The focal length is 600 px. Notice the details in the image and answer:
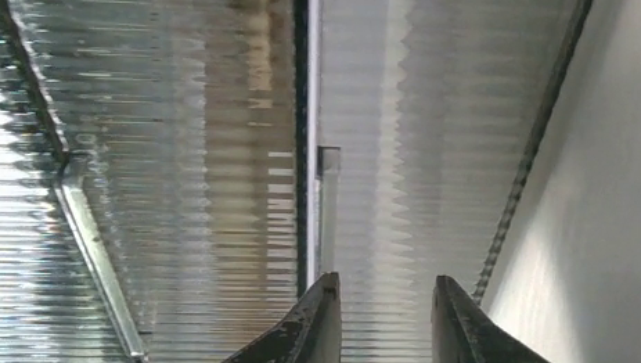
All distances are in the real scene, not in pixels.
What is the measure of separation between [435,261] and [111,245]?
0.080m

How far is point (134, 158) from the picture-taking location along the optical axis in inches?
5.25

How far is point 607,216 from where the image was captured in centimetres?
10.4

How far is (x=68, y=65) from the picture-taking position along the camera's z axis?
0.393 ft

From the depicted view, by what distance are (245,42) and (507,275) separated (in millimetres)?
94

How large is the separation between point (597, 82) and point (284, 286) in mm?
90

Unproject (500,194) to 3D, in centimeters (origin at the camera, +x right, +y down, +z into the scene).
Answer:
(4.4, 0.3, 14.2)

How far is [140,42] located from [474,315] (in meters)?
0.080

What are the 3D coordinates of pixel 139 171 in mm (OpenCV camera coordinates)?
(-39, -2, 136)

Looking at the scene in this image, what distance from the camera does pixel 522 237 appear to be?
146mm

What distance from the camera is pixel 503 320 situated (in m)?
0.165

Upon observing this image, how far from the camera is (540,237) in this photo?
0.135 m

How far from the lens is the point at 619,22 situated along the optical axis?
0.102 m

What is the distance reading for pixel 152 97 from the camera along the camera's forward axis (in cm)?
12.4

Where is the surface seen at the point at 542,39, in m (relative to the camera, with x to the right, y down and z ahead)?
(0.045, -0.029, 0.118)

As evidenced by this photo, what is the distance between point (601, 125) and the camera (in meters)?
0.106
